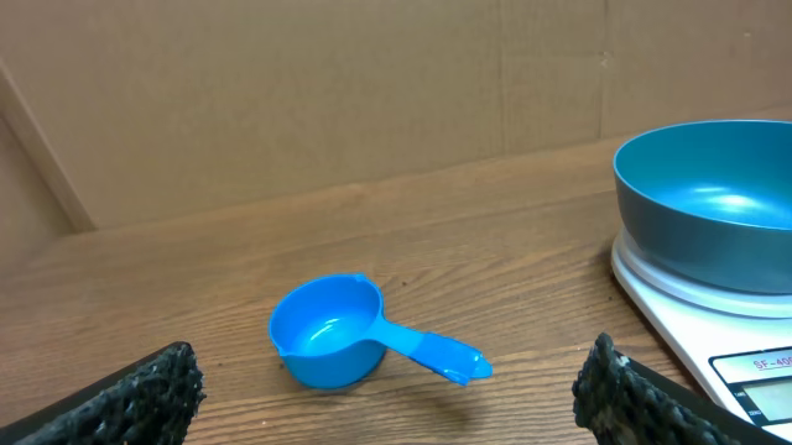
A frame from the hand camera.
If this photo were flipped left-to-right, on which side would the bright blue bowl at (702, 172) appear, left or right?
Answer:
left
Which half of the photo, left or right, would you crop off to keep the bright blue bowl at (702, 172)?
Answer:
left
